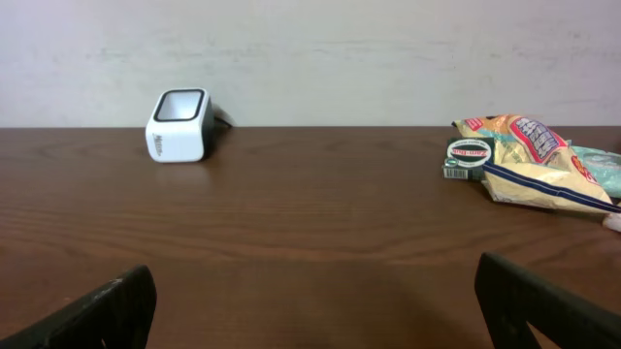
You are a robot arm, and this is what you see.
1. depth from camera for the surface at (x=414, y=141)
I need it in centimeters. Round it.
About 55 cm.
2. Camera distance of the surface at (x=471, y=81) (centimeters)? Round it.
Depth: 56 cm.
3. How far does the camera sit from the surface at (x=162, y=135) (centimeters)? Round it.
Roughly 48 cm.
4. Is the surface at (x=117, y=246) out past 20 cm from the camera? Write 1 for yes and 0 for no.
1
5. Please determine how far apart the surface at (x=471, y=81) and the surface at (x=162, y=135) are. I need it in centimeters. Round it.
Just about 53 cm.
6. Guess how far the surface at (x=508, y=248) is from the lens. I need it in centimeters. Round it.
That's 33 cm.
